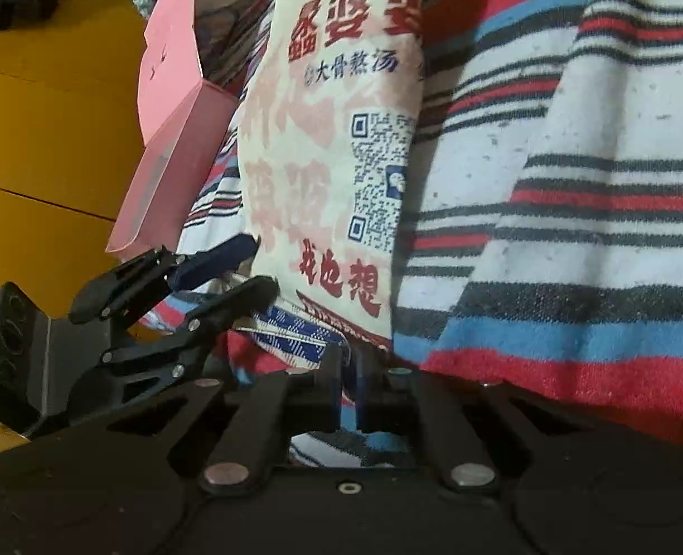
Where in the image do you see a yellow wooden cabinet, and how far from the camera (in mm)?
(14, 148), 1050 mm

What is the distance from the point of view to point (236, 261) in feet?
0.783

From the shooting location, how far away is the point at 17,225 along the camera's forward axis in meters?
1.085

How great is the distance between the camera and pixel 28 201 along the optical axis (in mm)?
1104

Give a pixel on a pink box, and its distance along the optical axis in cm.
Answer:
(170, 120), 59.8 cm

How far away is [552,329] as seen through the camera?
9.3 cm

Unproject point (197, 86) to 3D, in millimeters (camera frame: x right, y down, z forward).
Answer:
(-193, -251, 486)

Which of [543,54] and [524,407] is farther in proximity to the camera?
[543,54]

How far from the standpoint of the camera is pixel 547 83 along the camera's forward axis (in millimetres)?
103

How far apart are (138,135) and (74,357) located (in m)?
1.385

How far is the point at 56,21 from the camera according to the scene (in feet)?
3.448

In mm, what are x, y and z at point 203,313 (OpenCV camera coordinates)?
(-67, 18, 196)

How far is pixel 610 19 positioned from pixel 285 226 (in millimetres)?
165

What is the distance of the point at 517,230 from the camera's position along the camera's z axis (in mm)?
104

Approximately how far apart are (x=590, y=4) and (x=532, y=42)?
2.6 cm

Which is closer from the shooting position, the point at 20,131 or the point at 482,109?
the point at 482,109

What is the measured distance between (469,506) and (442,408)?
31mm

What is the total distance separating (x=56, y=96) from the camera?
111.6 cm

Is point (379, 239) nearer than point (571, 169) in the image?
No
